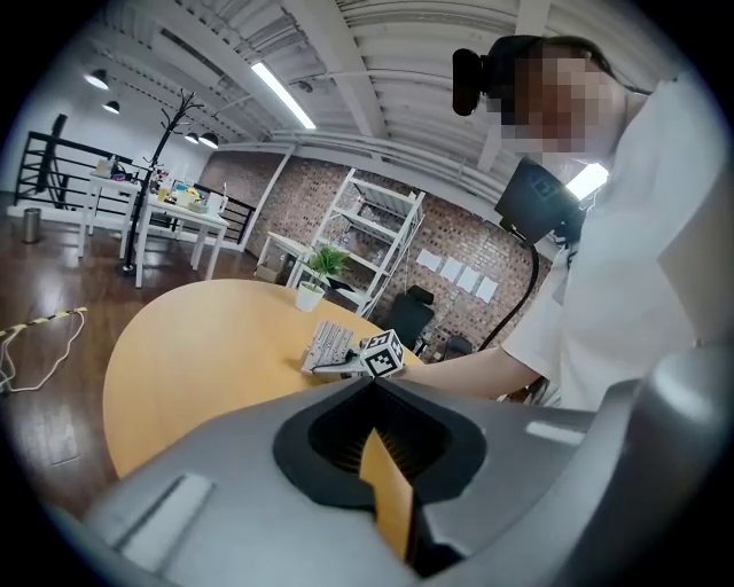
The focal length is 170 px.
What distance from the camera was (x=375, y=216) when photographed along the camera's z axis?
2602 millimetres

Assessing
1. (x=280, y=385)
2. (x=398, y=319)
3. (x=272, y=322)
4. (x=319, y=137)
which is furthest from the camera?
(x=319, y=137)

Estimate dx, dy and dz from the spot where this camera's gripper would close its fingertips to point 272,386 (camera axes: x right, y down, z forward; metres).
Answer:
(-0.201, 0.136, 0.180)

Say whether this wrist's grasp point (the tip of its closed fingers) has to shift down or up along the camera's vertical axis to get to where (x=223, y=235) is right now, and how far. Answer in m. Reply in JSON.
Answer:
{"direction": "up", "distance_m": 0.639}

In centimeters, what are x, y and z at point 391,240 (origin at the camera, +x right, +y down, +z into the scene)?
(29.9, -71.1, 231.7)

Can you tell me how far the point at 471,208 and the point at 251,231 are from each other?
4.339 meters

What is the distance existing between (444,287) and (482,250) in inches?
30.94

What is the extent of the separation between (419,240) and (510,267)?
1.431 metres

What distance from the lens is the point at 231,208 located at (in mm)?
3150

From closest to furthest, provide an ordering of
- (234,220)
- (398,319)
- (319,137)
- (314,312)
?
(314,312)
(398,319)
(319,137)
(234,220)

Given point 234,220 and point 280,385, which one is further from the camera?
point 234,220

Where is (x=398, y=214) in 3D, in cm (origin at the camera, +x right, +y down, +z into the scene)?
(43.1, -115.9, 246.4)

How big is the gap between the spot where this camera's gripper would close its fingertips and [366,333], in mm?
703

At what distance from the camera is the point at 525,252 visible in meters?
2.006

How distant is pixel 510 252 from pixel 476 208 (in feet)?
2.722

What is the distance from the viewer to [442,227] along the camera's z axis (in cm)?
237.2

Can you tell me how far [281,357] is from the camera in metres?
0.380

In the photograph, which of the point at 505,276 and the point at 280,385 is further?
the point at 505,276

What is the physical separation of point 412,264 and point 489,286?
117.9cm

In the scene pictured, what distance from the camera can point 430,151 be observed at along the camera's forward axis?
7.199 feet

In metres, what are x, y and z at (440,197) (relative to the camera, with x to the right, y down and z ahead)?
(1.072, -1.420, 2.316)

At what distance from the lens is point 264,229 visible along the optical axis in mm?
3266

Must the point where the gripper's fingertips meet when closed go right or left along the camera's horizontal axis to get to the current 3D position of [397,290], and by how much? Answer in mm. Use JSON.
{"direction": "right", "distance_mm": 399}

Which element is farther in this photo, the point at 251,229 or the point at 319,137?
the point at 251,229

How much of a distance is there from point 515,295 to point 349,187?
10.415 ft

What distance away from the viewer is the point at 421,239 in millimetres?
2455

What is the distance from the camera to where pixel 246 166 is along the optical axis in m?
3.500
